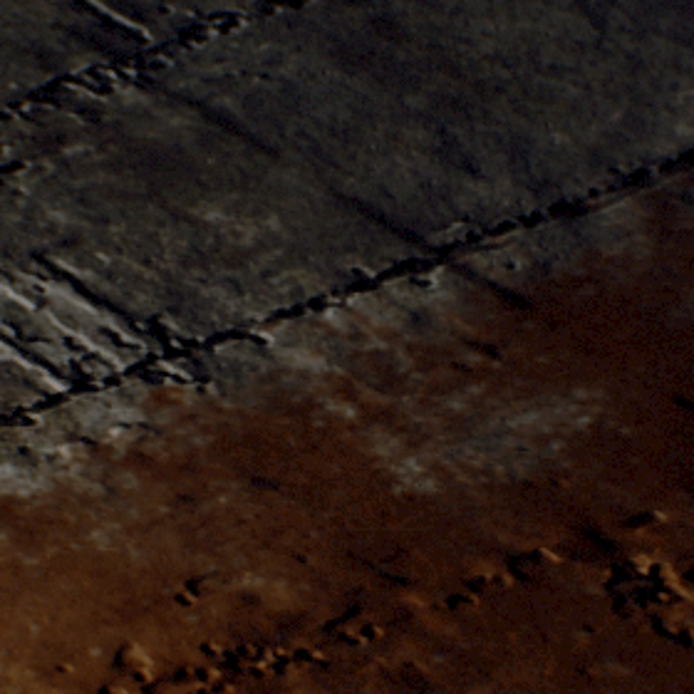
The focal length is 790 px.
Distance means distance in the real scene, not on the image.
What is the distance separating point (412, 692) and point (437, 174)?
1.46ft

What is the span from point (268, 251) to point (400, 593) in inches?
12.5

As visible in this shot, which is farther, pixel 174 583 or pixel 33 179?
pixel 33 179

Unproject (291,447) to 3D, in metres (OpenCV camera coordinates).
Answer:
(-0.05, 0.09, 0.68)

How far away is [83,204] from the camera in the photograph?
74 centimetres

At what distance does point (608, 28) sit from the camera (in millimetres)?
729

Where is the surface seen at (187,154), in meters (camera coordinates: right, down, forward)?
(-0.14, -0.17, 0.74)

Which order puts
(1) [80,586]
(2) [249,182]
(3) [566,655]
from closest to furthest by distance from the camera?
(3) [566,655] → (1) [80,586] → (2) [249,182]

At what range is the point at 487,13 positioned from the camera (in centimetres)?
74

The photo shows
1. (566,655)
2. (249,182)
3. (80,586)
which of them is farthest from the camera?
(249,182)

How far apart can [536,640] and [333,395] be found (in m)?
0.27

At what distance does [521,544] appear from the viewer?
65 cm

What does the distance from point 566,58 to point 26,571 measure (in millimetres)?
656

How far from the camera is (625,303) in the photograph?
680 mm

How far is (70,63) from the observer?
77 cm

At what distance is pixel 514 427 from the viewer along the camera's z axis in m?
0.67

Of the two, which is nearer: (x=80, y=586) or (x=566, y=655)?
(x=566, y=655)

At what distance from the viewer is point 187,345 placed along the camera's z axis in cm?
70

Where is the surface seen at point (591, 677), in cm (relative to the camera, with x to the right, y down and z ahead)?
(20, 27, 62)

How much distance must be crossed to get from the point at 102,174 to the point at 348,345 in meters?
0.28

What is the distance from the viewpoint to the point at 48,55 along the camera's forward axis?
77 cm

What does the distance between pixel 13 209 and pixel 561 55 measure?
0.52 m

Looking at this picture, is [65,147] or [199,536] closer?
[199,536]
